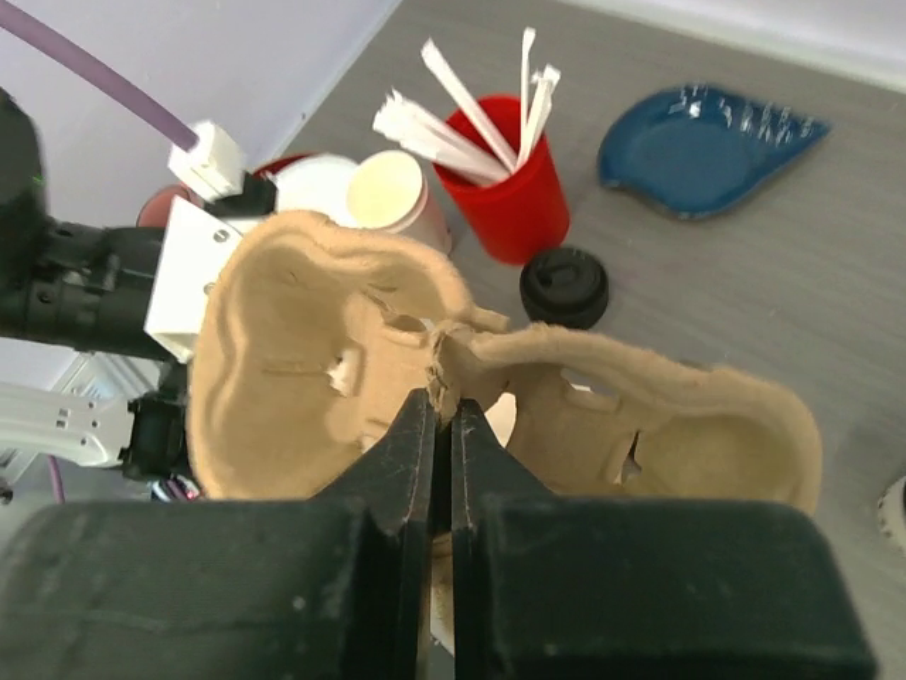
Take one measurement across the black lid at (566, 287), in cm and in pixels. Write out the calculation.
Real size ~ 8.7 cm
Edges: (520, 287), (608, 287)
Apparent size = 608 - 520 = 88 px
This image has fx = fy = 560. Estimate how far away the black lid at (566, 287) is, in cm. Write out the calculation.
Distance from the camera = focal length * real size / apparent size = 560 * 8.7 / 88 = 55.4 cm
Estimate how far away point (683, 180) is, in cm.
57.6
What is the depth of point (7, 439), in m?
0.467
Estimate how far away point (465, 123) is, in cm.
54.0
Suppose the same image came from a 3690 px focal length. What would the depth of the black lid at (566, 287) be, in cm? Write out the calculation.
Distance from the camera = focal length * real size / apparent size = 3690 * 8.7 / 88 = 364.8 cm
